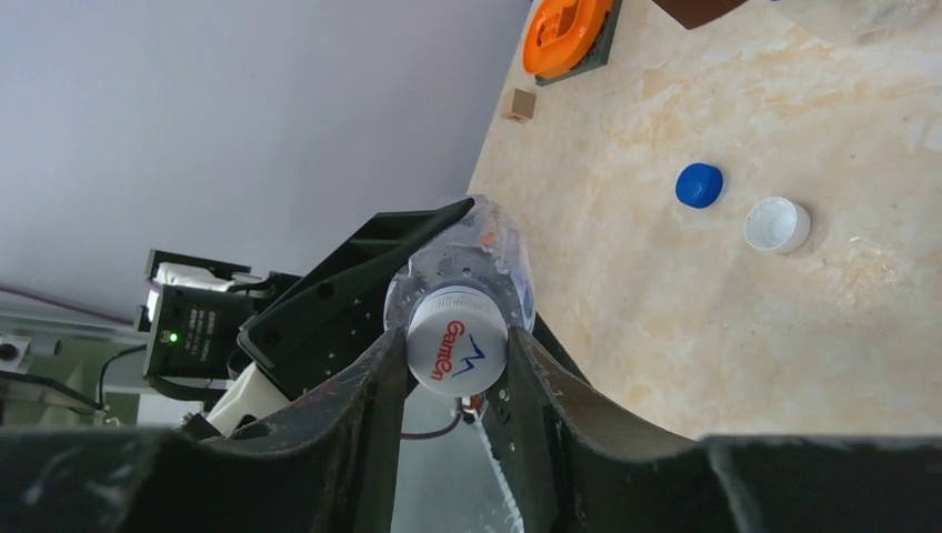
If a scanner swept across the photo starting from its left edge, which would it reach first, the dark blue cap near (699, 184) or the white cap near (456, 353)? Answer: The white cap
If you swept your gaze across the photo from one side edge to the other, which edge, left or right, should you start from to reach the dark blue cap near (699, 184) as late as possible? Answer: Left
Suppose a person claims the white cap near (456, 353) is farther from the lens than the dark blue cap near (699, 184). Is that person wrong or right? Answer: Wrong
